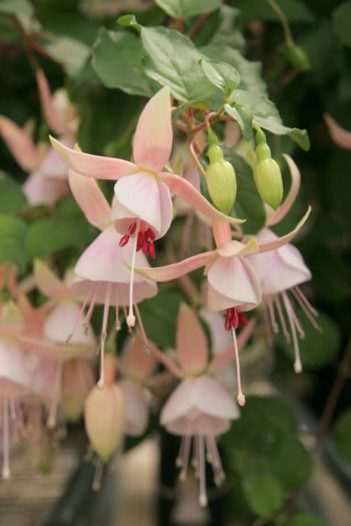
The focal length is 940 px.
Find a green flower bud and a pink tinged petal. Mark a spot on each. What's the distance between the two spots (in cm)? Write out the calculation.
Green flower bud: pixel (220, 176), depth ~ 29.9 cm
Pink tinged petal: pixel (93, 163), depth ~ 30.3 cm
Offset in the image plane ~ 4.1 cm
Depth offset = 30.3 - 29.9 = 0.4 cm
Straight-line distance = sqrt(offset in the image plane**2 + depth offset**2) = sqrt(4.1**2 + 0.4**2) = 4.1 cm
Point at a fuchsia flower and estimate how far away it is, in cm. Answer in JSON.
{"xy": [106, 263], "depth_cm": 32.5}
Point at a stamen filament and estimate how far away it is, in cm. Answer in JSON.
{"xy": [131, 280], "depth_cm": 30.5}
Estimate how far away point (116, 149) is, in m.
0.410
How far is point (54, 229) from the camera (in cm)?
41.3
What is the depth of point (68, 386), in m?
0.430
